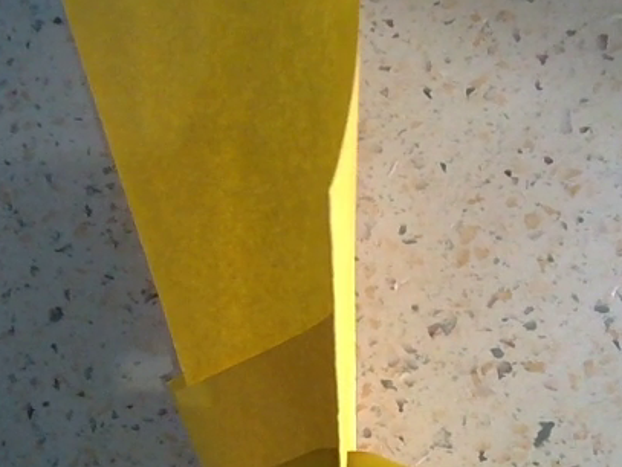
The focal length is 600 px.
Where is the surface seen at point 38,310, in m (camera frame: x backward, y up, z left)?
(-0.141, -0.018, 0.064)

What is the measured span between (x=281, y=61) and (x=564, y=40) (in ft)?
0.198

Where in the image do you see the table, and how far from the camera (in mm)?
(579, 208), 120 mm

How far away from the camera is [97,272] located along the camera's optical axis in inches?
5.51

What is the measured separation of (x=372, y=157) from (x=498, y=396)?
5.7 cm

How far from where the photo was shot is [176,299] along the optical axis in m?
0.132

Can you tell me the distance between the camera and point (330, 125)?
12.3 cm

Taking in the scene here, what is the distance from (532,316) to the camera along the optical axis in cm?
11.8

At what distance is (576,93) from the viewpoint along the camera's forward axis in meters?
0.124

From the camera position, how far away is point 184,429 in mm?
129

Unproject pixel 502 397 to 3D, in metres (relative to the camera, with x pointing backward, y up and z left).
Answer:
(-0.117, -0.033, -0.038)

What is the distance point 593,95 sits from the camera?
0.123 meters

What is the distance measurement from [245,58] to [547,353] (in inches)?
3.44

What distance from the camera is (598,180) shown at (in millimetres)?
120

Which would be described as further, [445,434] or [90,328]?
[90,328]

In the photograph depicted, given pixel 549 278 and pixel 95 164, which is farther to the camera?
pixel 95 164

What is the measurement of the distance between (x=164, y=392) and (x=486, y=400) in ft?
0.228

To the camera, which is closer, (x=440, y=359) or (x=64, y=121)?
(x=440, y=359)
